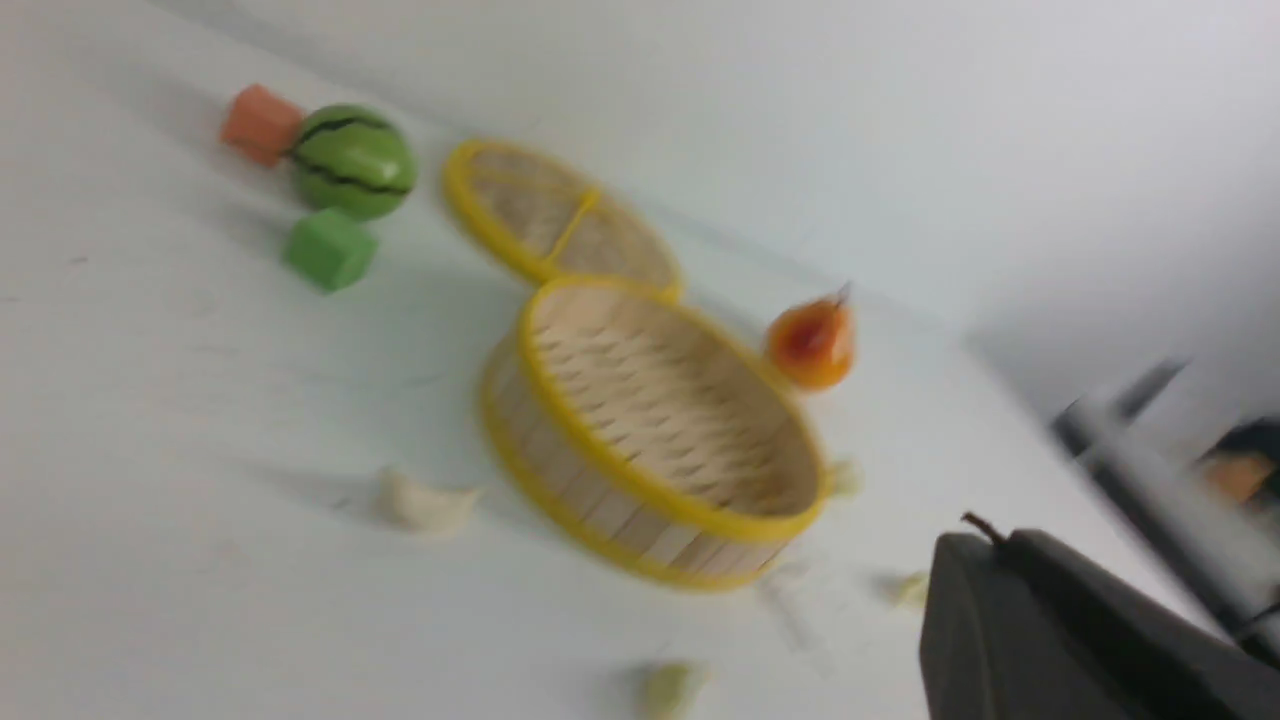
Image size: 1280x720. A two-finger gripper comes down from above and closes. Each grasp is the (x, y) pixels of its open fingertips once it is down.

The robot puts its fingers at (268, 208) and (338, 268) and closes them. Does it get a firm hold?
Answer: No

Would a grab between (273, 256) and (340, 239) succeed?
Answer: Yes

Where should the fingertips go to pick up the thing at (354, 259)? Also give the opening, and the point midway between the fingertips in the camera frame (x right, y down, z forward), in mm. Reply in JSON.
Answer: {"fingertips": [[262, 219], [386, 300]], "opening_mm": 86, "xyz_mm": [-196, -68, 554]}

